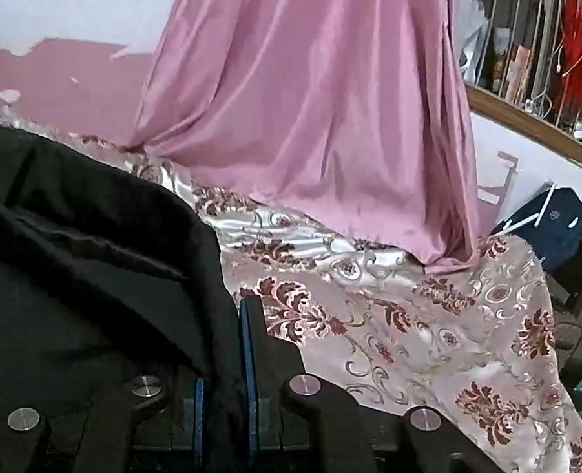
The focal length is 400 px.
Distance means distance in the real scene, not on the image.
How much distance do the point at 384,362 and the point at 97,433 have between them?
499mm

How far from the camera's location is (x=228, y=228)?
3.033 feet

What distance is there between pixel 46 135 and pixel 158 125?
0.337m

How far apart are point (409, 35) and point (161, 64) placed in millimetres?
715

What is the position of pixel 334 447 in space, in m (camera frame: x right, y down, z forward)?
(0.009, 0.037, 0.063)

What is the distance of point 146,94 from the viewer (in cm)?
101.5

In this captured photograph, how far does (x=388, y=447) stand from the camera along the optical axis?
0.069 m

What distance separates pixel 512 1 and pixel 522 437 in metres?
1.323

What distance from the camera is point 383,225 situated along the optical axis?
1.137 m

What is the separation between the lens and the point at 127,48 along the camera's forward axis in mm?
1110

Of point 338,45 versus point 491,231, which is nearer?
point 338,45

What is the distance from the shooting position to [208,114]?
1121 millimetres

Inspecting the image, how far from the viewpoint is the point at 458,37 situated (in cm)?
114.2

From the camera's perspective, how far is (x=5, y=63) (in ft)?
3.671

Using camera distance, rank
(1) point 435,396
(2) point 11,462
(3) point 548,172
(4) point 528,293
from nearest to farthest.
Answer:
(2) point 11,462, (1) point 435,396, (4) point 528,293, (3) point 548,172

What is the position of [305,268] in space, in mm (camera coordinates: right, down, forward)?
(32, 69, 867)

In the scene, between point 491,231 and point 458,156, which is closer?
point 458,156

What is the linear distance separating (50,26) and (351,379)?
1.427 m

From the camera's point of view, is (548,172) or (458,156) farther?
(548,172)

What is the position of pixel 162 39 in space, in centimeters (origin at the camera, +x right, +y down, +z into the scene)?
(-34.2, -54.9, 97.3)

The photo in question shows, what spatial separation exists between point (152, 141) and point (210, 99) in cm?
22.0

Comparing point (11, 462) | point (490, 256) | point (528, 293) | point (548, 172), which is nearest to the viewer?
point (11, 462)

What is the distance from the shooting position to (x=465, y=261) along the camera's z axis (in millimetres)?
1037
